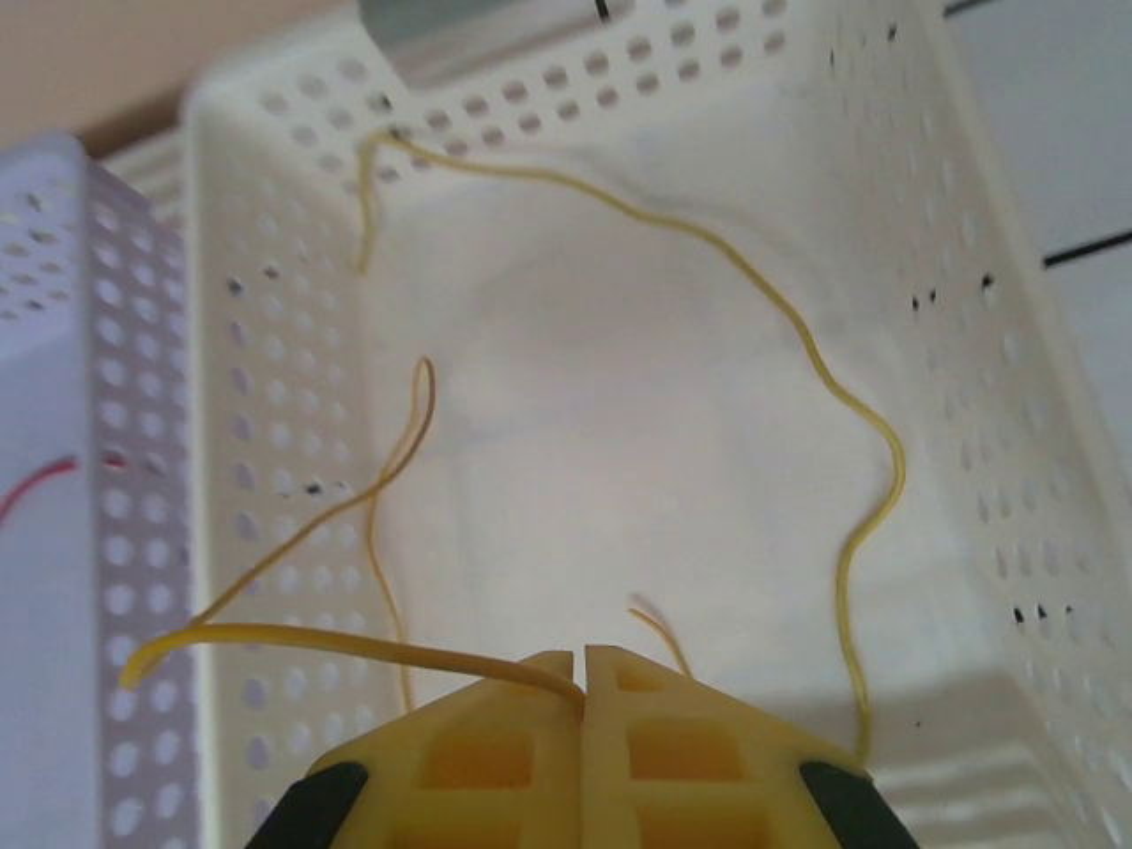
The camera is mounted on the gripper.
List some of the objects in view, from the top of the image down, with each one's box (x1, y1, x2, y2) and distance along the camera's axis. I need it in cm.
white plastic basket: [186, 0, 1132, 847], 24.2 cm
lavender plastic basket: [0, 134, 198, 849], 19.3 cm

